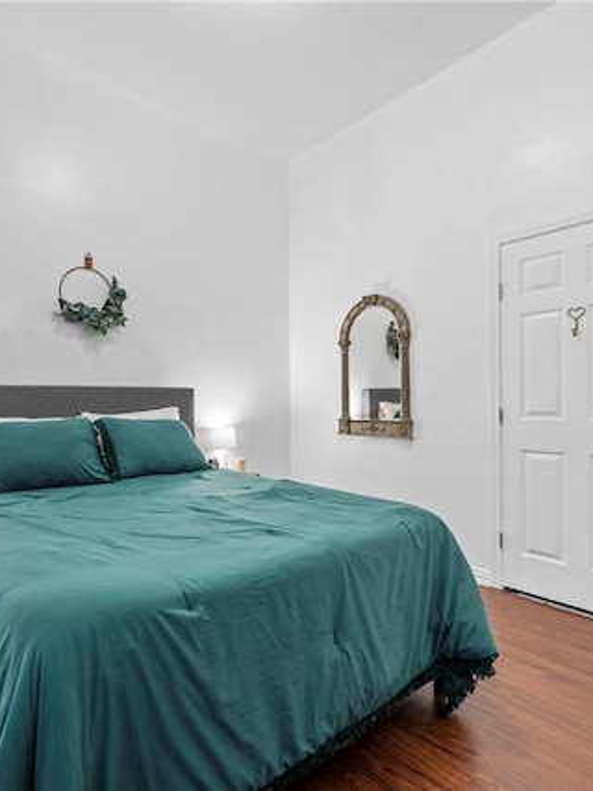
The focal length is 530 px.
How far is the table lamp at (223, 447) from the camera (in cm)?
393.8
